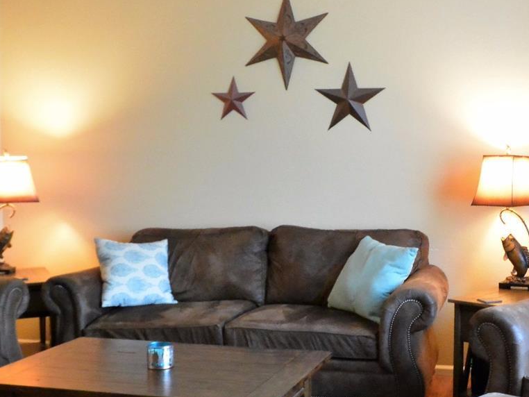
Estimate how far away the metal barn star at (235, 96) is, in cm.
508.6
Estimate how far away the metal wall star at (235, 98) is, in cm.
508.6
